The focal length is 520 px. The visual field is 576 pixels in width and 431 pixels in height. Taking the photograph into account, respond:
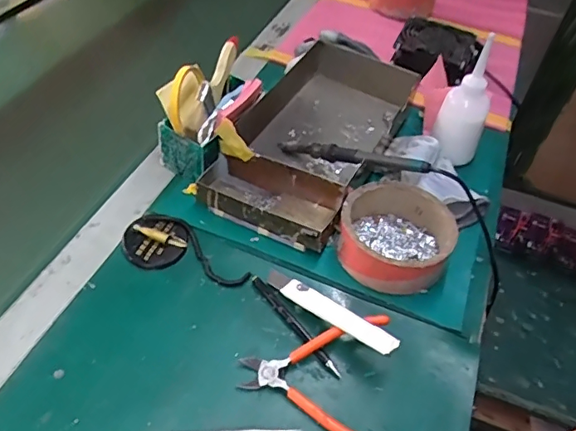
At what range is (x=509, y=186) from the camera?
1315mm

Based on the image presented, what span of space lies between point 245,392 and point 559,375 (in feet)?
3.04

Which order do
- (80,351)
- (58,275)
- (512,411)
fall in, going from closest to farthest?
(80,351)
(58,275)
(512,411)

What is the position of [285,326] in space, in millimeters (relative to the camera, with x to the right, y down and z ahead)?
(-3, 110, 516)

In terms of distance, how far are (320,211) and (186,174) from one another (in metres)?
0.18

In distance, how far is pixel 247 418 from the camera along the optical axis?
453 millimetres

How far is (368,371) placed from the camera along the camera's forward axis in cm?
49.8

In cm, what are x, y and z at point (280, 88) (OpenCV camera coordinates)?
(-1.0, -17.3, 70.5)

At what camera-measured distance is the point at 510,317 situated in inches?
47.38

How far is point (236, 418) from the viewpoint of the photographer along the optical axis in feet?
1.49

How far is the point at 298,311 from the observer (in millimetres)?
524

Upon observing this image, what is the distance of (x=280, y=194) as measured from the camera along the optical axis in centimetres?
59.9

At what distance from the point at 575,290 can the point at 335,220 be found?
0.99 meters

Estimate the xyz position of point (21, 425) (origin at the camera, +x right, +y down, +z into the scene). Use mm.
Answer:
(-221, 175, 430)

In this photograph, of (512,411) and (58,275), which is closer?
(58,275)

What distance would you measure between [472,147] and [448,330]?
28.3 cm

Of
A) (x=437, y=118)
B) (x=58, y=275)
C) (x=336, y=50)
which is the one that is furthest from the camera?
(x=336, y=50)

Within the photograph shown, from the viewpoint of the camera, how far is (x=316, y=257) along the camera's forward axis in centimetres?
56.4

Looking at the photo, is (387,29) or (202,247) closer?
(202,247)

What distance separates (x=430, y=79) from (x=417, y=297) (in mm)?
372

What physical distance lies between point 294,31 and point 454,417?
0.67 metres

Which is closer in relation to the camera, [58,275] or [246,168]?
[58,275]

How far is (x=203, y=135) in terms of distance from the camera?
58.7 centimetres
